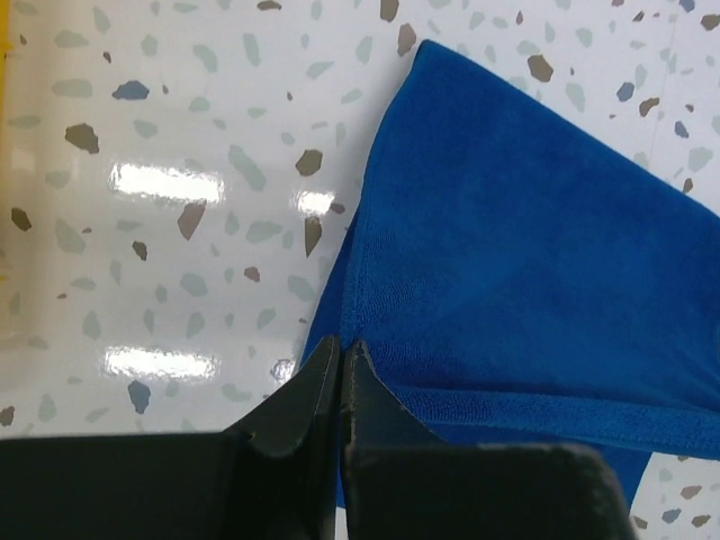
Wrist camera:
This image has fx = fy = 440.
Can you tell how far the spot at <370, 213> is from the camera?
Roughly 27.8 cm.
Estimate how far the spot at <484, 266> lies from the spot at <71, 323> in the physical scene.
approx 26.2 cm
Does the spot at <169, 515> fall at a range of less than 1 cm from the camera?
No.
